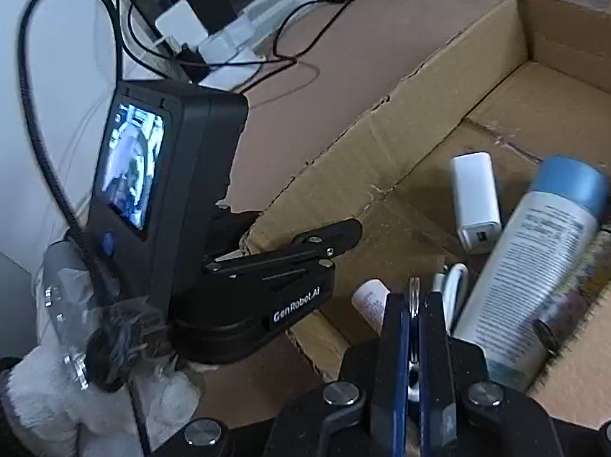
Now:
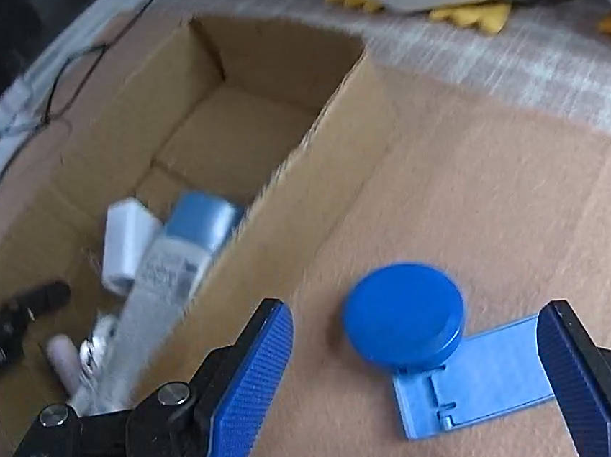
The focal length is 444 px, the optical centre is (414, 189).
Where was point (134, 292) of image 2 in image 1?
[512, 241]
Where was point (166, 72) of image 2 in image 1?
[493, 40]
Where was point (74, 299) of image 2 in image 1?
[366, 239]
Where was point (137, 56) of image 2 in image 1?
[395, 17]
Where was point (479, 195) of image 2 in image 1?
out of view
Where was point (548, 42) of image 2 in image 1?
out of view
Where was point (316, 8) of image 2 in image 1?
hidden
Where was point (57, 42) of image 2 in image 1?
out of view
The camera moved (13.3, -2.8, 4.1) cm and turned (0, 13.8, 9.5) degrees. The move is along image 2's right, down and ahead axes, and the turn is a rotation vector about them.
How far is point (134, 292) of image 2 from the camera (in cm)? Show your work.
Same point in image 1: (512, 241)
Lens distortion: too large to triangulate
Depth: about 18.0 cm
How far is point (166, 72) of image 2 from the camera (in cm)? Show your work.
Same point in image 1: (493, 40)
Lens distortion: too large to triangulate
Depth: about 25.9 cm
